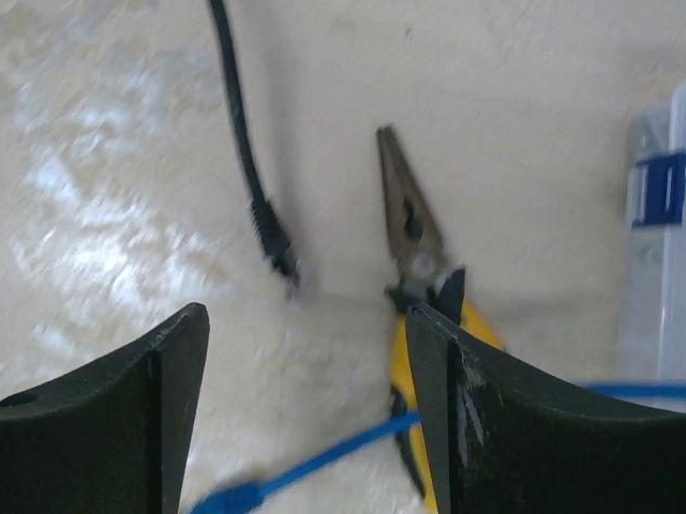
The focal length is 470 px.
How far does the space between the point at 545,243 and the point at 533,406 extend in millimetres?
138

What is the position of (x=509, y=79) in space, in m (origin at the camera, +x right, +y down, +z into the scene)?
(0.071, -0.076, 0.205)

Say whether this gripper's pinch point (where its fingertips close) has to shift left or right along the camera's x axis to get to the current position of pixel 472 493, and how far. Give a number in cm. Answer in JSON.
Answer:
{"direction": "right", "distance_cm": 4.3}

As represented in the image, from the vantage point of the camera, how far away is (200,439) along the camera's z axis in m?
0.200

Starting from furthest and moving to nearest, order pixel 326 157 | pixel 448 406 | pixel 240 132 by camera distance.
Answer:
pixel 326 157, pixel 240 132, pixel 448 406

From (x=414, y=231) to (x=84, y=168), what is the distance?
0.145 meters

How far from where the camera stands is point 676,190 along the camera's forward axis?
0.553 ft

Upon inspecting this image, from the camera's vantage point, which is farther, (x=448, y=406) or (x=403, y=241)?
(x=403, y=241)

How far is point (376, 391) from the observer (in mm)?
204

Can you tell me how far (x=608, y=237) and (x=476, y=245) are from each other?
58 millimetres

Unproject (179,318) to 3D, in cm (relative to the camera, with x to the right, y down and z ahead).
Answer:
(-5.5, 2.1, 15.2)

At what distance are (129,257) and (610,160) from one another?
0.699 ft

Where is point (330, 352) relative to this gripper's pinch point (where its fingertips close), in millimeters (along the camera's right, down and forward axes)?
(6, 14, 55)

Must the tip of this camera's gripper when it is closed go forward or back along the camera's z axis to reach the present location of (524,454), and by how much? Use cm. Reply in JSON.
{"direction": "back", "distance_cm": 6.1}

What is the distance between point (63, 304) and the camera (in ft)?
0.644

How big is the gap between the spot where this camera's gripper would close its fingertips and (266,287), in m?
0.060

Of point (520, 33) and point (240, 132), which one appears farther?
point (520, 33)

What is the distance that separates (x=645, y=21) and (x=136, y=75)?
0.221m

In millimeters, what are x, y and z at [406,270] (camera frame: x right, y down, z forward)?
(26, 6, 193)

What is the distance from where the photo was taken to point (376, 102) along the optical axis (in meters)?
0.202

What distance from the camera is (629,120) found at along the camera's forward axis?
208mm

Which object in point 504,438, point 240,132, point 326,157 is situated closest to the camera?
point 504,438

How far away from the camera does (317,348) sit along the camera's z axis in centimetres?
20.2

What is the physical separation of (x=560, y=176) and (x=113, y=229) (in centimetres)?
19.6

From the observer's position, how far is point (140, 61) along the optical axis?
0.646 ft

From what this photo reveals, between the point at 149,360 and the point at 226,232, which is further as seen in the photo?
the point at 226,232

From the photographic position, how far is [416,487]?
0.203 m
